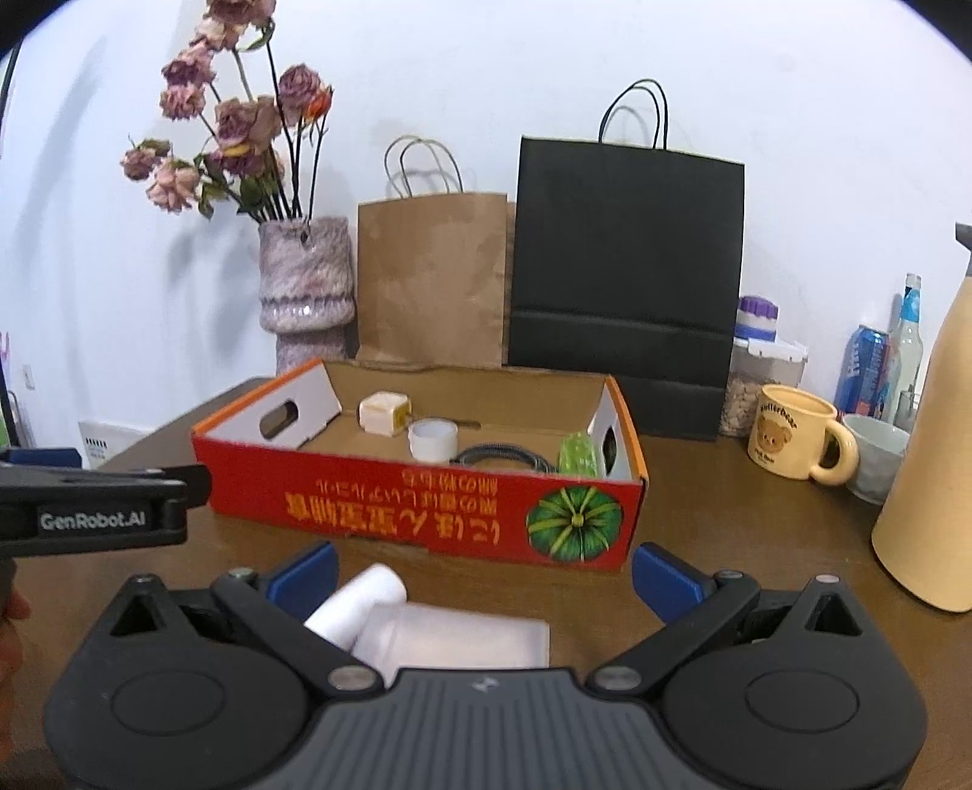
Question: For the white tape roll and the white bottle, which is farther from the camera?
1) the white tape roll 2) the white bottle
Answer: 1)

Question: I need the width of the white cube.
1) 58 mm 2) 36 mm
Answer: 1)

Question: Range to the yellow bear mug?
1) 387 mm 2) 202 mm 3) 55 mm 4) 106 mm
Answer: 1)

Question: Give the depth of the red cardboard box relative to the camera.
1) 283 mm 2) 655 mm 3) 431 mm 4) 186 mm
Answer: 1)

